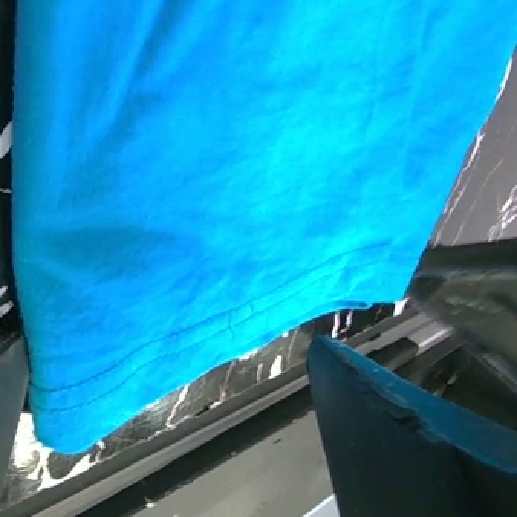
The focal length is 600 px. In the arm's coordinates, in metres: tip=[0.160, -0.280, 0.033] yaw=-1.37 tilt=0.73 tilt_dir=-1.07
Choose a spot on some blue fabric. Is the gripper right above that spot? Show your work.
Blue fabric: pixel (257, 81)
Spot straight below the gripper: (125, 319)
Gap right in the image ≈ 0.044 m
Gap up in the image ≈ 0.053 m
Image right, in the arm's axes = (cos(yaw), sin(yaw)) = (cos(-1.37), sin(-1.37)) = (0.199, -0.980)
Image up, in the arm's axes = (-sin(yaw), cos(yaw)) = (0.980, 0.199)
Move = gap right × image right + gap up × image up = 0.044 × (0.199, -0.980) + 0.053 × (0.980, 0.199) = (0.061, -0.033) m
Target = tip + move = (0.160, -0.280) + (0.061, -0.033) = (0.221, -0.313) m
Distance to move = √(0.061² + (-0.033)²) = 0.069 m
Lined up (within 0.02 m)? 0.069 ≥ 0.02, so no
